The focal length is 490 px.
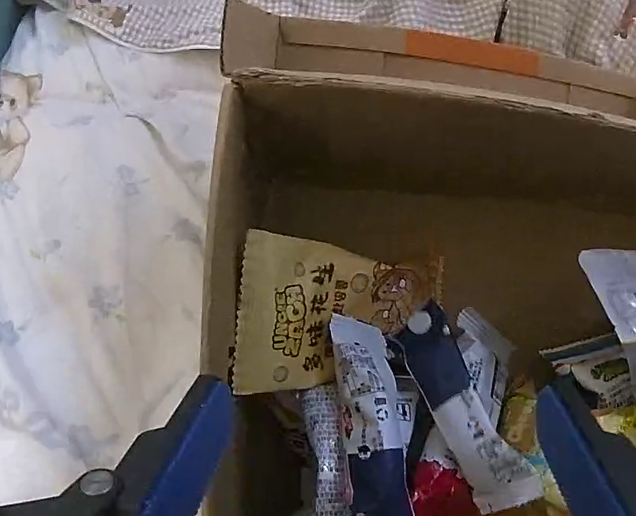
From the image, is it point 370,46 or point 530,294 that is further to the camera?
point 370,46

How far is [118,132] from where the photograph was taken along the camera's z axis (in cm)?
34.9

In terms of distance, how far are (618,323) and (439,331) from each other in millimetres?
74

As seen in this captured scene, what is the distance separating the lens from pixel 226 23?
0.468 ft

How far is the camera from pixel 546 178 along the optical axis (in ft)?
0.673

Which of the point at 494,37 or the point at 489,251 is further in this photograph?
the point at 494,37

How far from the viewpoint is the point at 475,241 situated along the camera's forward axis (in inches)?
9.47

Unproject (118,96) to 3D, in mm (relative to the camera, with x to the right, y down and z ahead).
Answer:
(-171, -134, 370)

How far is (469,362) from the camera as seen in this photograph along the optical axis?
0.661 ft

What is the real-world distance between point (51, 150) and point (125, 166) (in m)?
0.073

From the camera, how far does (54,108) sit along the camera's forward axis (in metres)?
0.360

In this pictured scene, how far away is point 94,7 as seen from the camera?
0.397 meters

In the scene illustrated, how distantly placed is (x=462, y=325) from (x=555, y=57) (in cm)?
22.8

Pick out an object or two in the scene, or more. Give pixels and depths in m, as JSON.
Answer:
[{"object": "open cardboard box", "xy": [506, 194], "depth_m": 0.235}, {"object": "tan packet", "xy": [301, 320], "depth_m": 0.180}, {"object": "white-and-navy packet", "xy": [372, 446], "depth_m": 0.161}]

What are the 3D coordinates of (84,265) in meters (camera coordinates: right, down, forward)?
(-0.148, 0.005, 0.284)

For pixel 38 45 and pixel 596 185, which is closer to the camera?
pixel 596 185

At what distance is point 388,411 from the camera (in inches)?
6.58
